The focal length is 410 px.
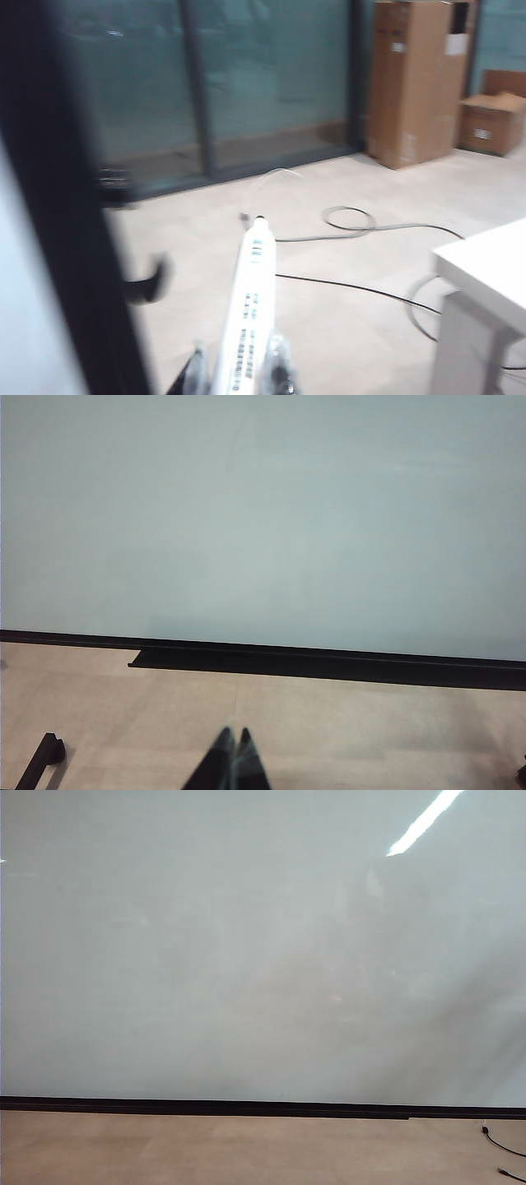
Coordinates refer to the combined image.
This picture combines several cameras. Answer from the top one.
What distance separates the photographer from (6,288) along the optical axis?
0.620 ft

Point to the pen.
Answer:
[251, 316]

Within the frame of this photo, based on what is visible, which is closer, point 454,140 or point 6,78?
point 6,78

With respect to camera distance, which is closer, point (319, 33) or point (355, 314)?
point (355, 314)

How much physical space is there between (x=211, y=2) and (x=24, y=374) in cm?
213.1

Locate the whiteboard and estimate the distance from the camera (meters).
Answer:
[11, 344], 0.200 meters

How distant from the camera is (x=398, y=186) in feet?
7.751

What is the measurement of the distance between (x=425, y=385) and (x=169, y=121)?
170.9 centimetres

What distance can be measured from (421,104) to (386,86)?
227mm

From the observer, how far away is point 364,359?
1.205 metres

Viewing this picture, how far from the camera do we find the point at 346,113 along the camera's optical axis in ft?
8.693

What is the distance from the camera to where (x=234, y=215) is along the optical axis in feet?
6.877

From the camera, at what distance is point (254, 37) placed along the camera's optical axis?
7.235 feet

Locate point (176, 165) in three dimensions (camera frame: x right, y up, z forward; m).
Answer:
(-0.484, 0.181, 2.298)

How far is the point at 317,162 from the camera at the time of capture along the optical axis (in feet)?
9.010

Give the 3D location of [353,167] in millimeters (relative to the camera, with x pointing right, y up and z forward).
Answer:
(596, 202, 2678)

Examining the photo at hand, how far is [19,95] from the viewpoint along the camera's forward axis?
152 mm

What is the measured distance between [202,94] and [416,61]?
1.178 m
